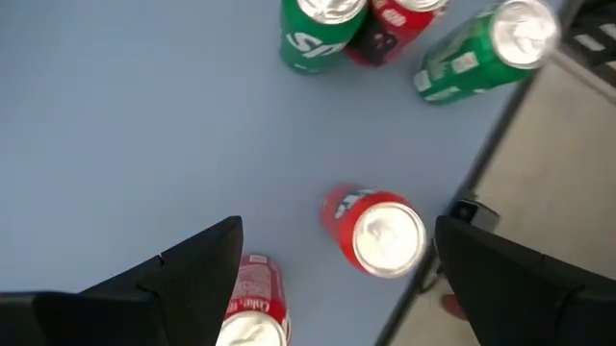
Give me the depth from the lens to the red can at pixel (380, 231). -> The red can at pixel (380, 231) sits about 21.9 cm away.
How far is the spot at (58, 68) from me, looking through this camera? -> Looks like 29.3 cm.
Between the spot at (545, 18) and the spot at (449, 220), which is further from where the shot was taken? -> Probably the spot at (545, 18).
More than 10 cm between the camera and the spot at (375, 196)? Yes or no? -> Yes.
